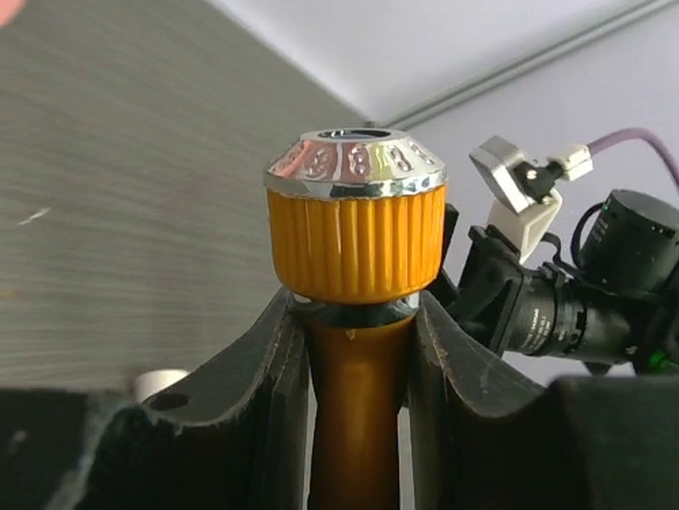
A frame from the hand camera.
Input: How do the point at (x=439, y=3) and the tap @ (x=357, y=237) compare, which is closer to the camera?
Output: The closer one is the tap @ (x=357, y=237).
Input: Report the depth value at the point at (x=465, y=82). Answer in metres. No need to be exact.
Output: The point at (x=465, y=82) sits about 0.96 m away.
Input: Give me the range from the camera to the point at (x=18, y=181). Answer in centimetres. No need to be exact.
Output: Estimated at 35 cm.
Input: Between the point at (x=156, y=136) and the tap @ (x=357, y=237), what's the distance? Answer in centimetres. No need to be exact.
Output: I get 42 cm.
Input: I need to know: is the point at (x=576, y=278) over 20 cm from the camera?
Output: Yes.
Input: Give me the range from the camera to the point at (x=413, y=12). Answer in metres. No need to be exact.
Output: 0.77 m or so.
